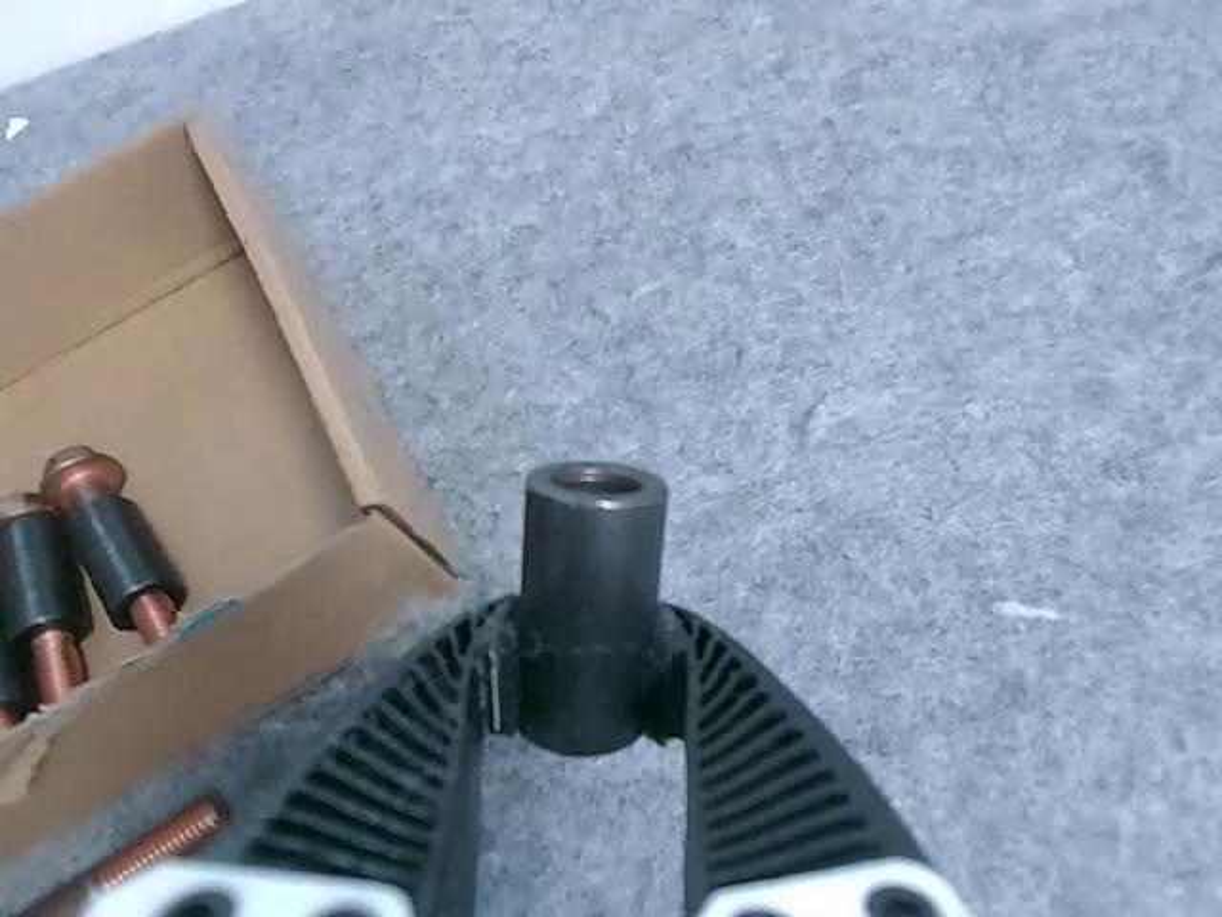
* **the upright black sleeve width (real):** 1.8 centimeters.
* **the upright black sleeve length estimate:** 3.9 centimeters.
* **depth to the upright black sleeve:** 10.8 centimeters.
